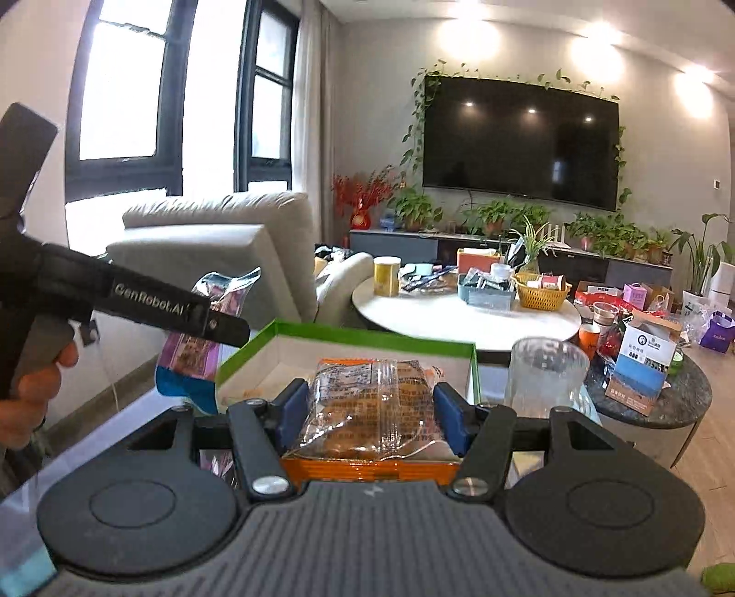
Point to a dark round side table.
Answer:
(662,400)

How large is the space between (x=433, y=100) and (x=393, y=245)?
118.5cm

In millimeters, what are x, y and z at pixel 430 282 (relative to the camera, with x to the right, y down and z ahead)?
(197, -80, 1136)

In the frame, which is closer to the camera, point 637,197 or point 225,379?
point 225,379

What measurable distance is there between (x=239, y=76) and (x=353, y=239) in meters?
1.460

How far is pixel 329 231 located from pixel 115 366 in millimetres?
1885

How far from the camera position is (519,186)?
226.9 cm

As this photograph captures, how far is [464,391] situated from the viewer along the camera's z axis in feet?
1.397

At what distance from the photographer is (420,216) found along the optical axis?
243.9 cm

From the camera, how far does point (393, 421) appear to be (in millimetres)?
117

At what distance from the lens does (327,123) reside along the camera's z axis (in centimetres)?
231.3

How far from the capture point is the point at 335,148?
2539 millimetres

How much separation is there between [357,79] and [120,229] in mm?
2310

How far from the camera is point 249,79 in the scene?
5.478ft

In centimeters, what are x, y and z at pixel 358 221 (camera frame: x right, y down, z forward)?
(-10.3, -65.0, 257.7)

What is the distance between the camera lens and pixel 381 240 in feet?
8.207

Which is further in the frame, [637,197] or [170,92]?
[637,197]

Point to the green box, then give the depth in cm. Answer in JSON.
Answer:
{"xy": [368, 336], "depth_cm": 43.9}

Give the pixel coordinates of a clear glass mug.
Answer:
(547, 377)

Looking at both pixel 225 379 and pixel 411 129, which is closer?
pixel 225 379
